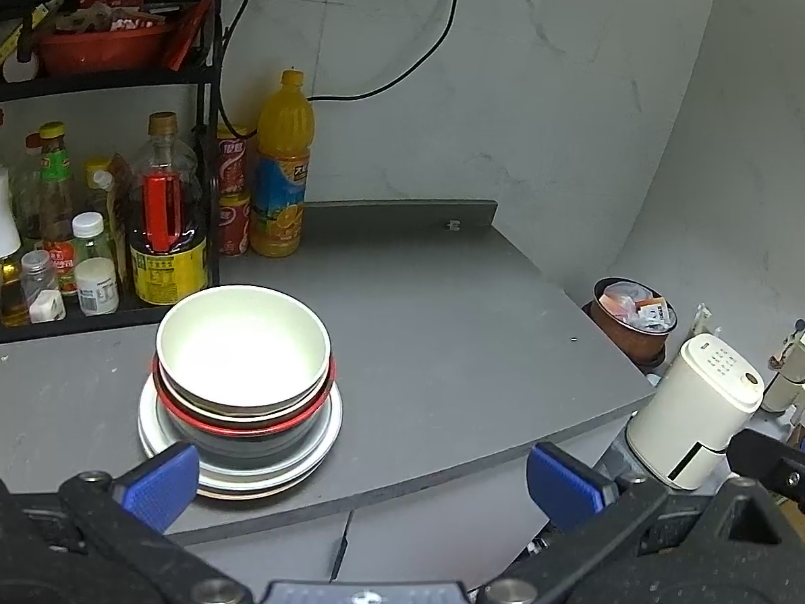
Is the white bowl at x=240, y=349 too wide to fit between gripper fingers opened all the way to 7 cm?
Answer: Yes
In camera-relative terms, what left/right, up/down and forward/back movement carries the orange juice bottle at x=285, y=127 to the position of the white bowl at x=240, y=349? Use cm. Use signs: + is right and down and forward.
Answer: [-1.1, 29.5, -16.9]
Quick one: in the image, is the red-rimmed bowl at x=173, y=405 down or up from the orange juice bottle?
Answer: down
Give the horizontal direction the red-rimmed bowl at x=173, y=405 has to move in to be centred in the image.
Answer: right
